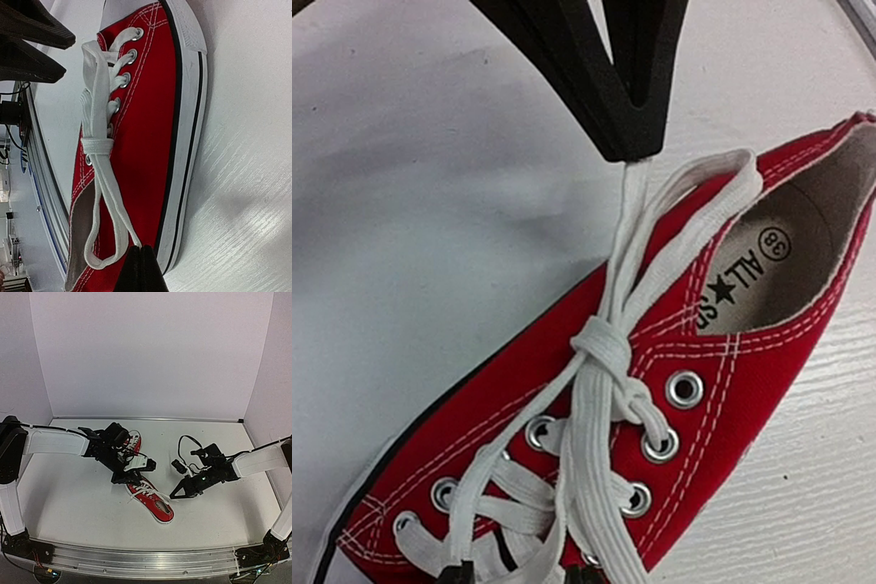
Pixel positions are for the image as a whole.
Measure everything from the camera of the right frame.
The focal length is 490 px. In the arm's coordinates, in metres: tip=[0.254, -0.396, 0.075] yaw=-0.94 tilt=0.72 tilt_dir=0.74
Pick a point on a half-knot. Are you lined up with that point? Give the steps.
Half-knot: pixel (601, 344)
Where the gripper would land if lowered vertically: (534, 563)
Gap right in the image: about 0.018 m
Gap up in the image: about 0.053 m
Image right, in the arm's axes = (cos(yaw), sin(yaw)) = (cos(-0.94), sin(-0.94)) = (0.590, -0.808)
Image up, in the arm's axes = (-sin(yaw), cos(yaw)) = (0.808, 0.590)
Move = gap right * image right + gap up * image up = 0.018 * (0.590, -0.808) + 0.053 * (0.808, 0.590) = (0.053, 0.017) m
Target = tip + move = (0.254, -0.396) + (0.053, 0.017) = (0.307, -0.379) m
Length of the move = sqrt(0.053^2 + 0.017^2) = 0.056 m
Lined up (within 0.02 m)? 0.056 >= 0.02, so no
